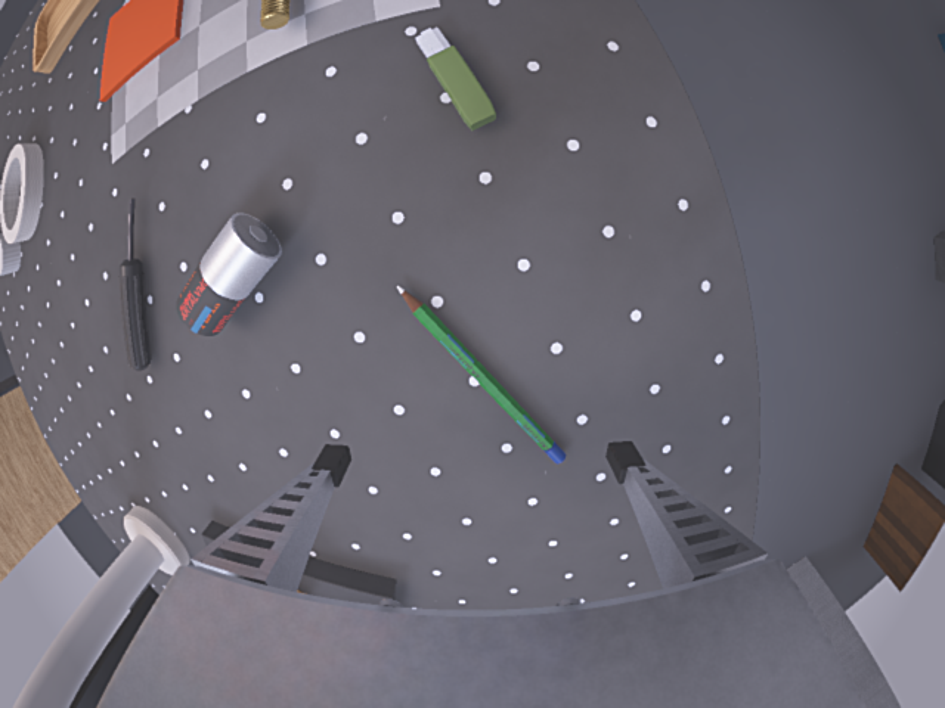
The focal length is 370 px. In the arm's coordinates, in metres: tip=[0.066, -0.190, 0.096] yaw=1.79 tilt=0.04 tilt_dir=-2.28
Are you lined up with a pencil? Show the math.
Pencil: at (483, 376)
Spot straight below the gripper: (481, 384)
Offset right in the image ~ 0.001 m
Offset up in the image ~ 0.007 m
Image right, in the arm's axes = (cos(yaw), sin(yaw)) = (cos(1.79), sin(1.79)) = (-0.217, 0.976)
Image up, in the arm's axes = (-sin(yaw), cos(yaw)) = (-0.976, -0.217)
Move = offset right * image right + offset up * image up = 0.001 * (-0.217, 0.976) + 0.007 * (-0.976, -0.217) = (-0.007, -0.001) m
Target = tip + move = (0.066, -0.190) + (-0.007, -0.001) = (0.059, -0.191) m
Distance to move = sqrt((-0.007)**2 + (-0.001)**2) = 0.007 m
Lined up (within 0.02 m)? 0.007 < 0.02, so yes
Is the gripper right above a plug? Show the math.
Plug: at (456, 78)
Spot straight below the gripper: (481, 384)
Offset right in the image ~ -0.008 m
Offset up in the image ~ 0.150 m
Image right, in the arm's axes = (cos(yaw), sin(yaw)) = (cos(1.79), sin(1.79)) = (-0.217, 0.976)
Image up, in the arm's axes = (-sin(yaw), cos(yaw)) = (-0.976, -0.217)
Move = offset right * image right + offset up * image up = -0.008 * (-0.217, 0.976) + 0.150 * (-0.976, -0.217) = (-0.145, -0.040) m
Target = tip + move = (0.066, -0.190) + (-0.145, -0.040) = (-0.079, -0.230) m
Distance to move = sqrt((-0.145)**2 + (-0.040)**2) = 0.150 m
Lined up (within 0.02 m)? 0.150 >= 0.02, so no
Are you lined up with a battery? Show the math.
Battery: at (228, 275)
Spot straight below the gripper: (481, 384)
Offset right in the image ~ -0.118 m
Offset up in the image ~ 0.067 m
Image right, in the arm's axes = (cos(yaw), sin(yaw)) = (cos(1.79), sin(1.79)) = (-0.217, 0.976)
Image up, in the arm's axes = (-sin(yaw), cos(yaw)) = (-0.976, -0.217)
Move = offset right * image right + offset up * image up = -0.118 * (-0.217, 0.976) + 0.067 * (-0.976, -0.217) = (-0.040, -0.130) m
Target = tip + move = (0.066, -0.190) + (-0.040, -0.130) = (0.026, -0.320) m
Distance to move = sqrt((-0.040)**2 + (-0.130)**2) = 0.136 m
Lined up (within 0.02 m)? 0.136 >= 0.02, so no
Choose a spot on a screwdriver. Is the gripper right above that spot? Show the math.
Screwdriver: at (133, 304)
Spot straight below the gripper: (481, 384)
Offset right in the image ~ -0.227 m
Offset up in the image ~ 0.058 m
Image right, in the arm's axes = (cos(yaw), sin(yaw)) = (cos(1.79), sin(1.79)) = (-0.217, 0.976)
Image up, in the arm's axes = (-sin(yaw), cos(yaw)) = (-0.976, -0.217)
Move = offset right * image right + offset up * image up = -0.227 * (-0.217, 0.976) + 0.058 * (-0.976, -0.217) = (-0.007, -0.234) m
Target = tip + move = (0.066, -0.190) + (-0.007, -0.234) = (0.059, -0.424) m
Distance to move = sqrt((-0.007)**2 + (-0.234)**2) = 0.234 m
Lined up (within 0.02 m)? 0.234 >= 0.02, so no
